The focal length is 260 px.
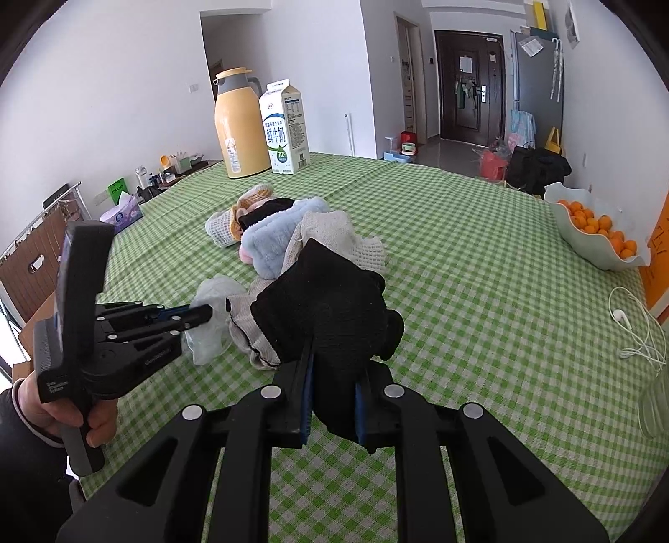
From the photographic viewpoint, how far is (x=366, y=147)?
2715mm

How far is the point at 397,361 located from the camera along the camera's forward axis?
0.638 feet

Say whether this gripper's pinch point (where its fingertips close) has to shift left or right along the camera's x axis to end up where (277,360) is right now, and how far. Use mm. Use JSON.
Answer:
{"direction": "left", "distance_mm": 45}

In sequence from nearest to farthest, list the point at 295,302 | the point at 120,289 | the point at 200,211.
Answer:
the point at 295,302 < the point at 120,289 < the point at 200,211

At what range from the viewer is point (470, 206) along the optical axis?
37.3 cm

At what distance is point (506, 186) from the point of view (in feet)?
4.528

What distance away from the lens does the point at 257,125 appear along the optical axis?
1.858ft

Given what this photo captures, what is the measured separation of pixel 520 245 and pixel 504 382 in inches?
8.53

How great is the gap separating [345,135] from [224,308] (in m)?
3.079

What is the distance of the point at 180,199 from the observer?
0.605 m

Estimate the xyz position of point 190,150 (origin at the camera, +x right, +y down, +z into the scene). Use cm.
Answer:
(-158.5, -139.1, 229.2)

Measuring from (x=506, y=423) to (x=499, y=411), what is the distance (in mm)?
12

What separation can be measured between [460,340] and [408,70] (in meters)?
3.989

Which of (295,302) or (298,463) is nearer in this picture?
(295,302)

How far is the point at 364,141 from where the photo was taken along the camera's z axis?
2680mm

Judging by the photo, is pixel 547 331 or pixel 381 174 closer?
pixel 547 331

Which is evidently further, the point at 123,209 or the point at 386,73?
the point at 386,73

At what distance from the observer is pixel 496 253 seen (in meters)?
0.278

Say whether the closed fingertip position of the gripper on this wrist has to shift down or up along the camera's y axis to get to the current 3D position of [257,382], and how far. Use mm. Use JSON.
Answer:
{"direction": "down", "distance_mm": 51}

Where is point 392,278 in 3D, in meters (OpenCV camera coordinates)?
(0.062, 0.003, 0.267)

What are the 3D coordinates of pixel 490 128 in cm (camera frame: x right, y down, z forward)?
(269.9, -254.4, 327.5)

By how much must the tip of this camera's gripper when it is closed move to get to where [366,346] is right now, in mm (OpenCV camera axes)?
(12, -9, -33)

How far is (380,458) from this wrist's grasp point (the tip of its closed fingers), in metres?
0.091

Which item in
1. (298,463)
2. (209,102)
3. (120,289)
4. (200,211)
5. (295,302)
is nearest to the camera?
(295,302)

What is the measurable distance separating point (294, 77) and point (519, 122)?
2692 mm

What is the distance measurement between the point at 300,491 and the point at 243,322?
0.460 ft

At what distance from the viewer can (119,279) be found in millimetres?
340
